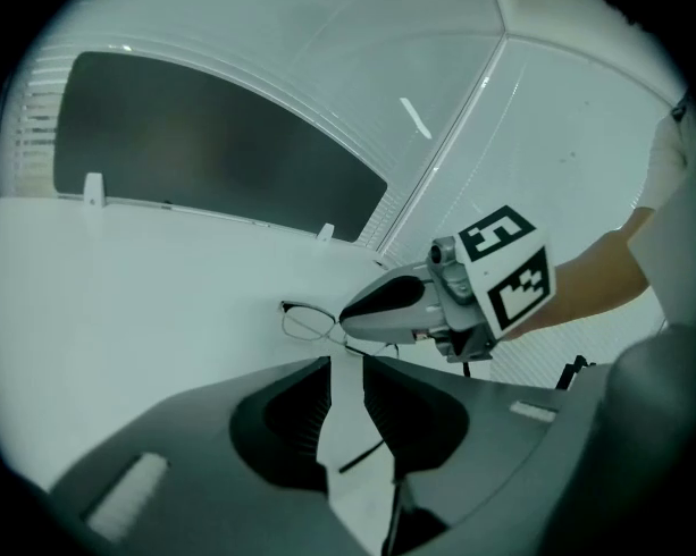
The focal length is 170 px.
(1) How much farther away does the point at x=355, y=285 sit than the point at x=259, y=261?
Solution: Roughly 120 millimeters
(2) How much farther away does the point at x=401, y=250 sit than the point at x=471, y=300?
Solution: Roughly 641 millimeters
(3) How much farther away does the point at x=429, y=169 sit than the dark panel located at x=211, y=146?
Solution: Roughly 424 millimeters
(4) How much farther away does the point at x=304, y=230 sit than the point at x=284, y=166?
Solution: Roughly 146 millimeters
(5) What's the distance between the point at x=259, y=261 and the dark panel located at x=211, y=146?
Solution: Roughly 234 millimeters
